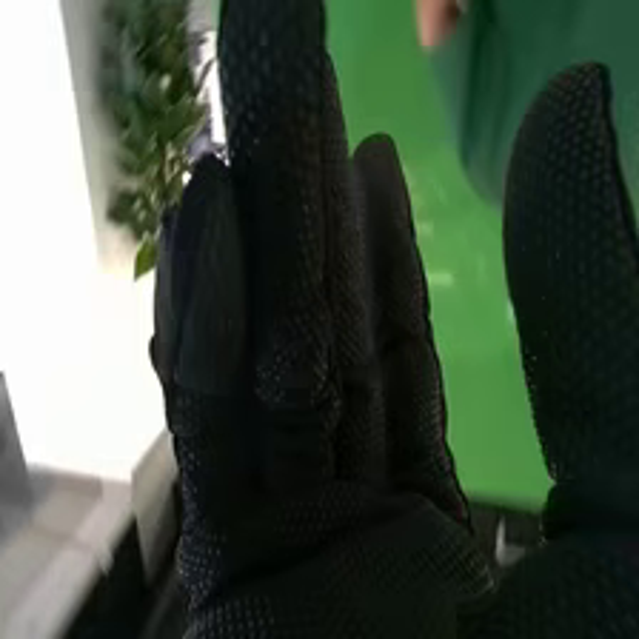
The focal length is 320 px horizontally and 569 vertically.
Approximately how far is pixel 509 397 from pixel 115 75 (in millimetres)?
2431

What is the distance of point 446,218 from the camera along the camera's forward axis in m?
1.089

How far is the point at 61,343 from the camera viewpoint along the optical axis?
2.189 metres

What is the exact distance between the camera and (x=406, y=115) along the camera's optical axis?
3.457 feet

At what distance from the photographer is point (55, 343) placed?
2.190m

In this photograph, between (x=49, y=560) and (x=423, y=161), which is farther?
(x=49, y=560)

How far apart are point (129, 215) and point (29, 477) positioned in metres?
1.420

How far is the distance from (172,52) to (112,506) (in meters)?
1.932

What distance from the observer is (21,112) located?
1868 mm

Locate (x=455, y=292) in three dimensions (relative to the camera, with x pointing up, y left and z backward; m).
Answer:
(0.049, -0.465, -1.131)

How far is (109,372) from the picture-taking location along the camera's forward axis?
2.253 meters

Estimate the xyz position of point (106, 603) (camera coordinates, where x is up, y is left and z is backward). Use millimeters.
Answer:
(-1163, 1557, -2305)

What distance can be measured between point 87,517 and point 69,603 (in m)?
0.405

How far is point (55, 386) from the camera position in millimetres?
2264

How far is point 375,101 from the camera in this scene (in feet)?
3.500

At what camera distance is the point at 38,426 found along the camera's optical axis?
2.336m

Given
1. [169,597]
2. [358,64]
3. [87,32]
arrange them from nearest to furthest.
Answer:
[358,64] < [87,32] < [169,597]

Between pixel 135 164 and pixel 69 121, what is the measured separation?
0.363m

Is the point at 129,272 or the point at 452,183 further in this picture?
the point at 129,272

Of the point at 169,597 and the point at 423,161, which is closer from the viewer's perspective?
the point at 423,161

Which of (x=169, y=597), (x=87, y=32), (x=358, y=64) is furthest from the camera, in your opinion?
(x=169, y=597)

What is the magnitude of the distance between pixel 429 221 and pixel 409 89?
0.252 metres

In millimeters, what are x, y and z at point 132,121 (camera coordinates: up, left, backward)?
(715, 1231, -2072)
